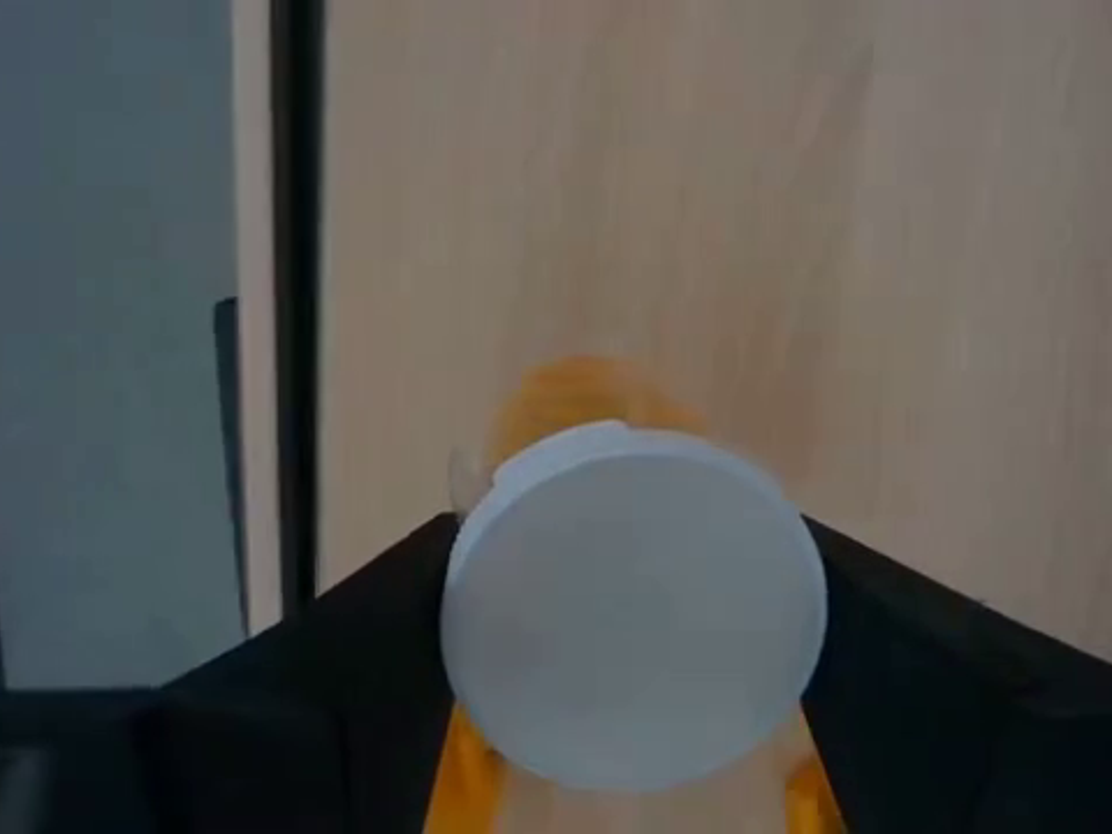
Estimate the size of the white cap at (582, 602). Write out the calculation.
Physical size ≈ 4.2 cm
Edges: (449, 578), (820, 645)
Apparent size = sqrt((820 - 449)^2 + (645 - 578)^2) = 377 px
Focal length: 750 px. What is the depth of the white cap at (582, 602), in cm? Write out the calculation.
Distance = focal length * physical size / apparent size = 750 * 4.2 / 377 = 8.4 cm
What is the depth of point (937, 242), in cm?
16.5
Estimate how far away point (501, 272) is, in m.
0.178
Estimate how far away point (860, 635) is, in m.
0.081
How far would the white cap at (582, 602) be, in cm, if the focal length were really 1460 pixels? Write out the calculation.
Distance = focal length * physical size / apparent size = 1460 * 4.2 / 377 = 16.3 cm
